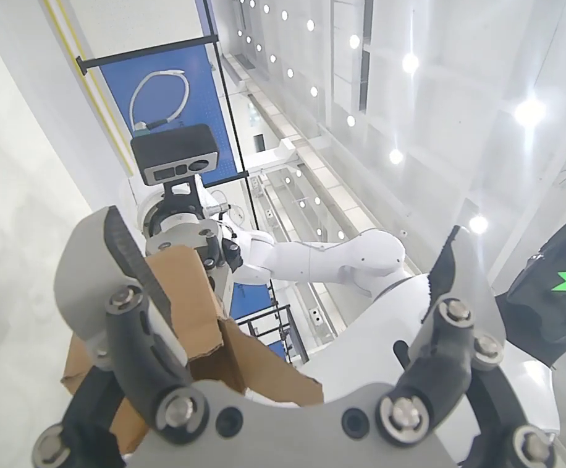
nearer the camera, pixel (14, 236) or pixel (479, 18) ... pixel (14, 236)
d_depth(pixel (324, 5), pixel (91, 20)) ... 9.4 ft
greater camera distance (pixel (514, 218), pixel (0, 9)) ... pixel (514, 218)
lens-to-pixel (443, 72) distance ... 12.4 ft
distance from pixel (14, 236) to pixel (91, 20) ... 9.3 ft
